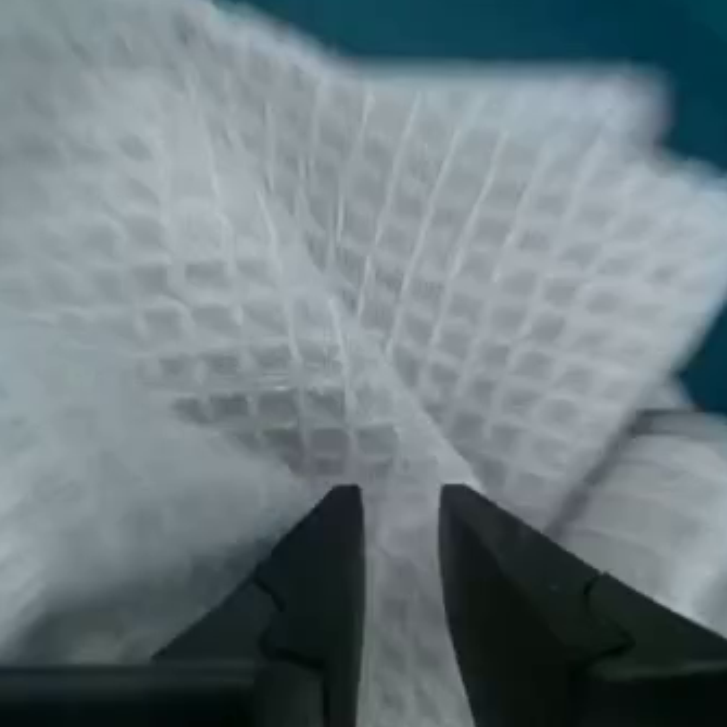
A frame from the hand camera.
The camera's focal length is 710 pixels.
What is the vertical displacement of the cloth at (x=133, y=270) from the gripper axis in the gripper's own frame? up: 3.3 cm
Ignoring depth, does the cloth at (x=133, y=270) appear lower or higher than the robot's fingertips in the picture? higher
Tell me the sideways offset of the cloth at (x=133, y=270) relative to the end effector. left: 4.3 cm
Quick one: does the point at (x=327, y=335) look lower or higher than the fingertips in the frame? higher
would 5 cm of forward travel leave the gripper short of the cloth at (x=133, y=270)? no
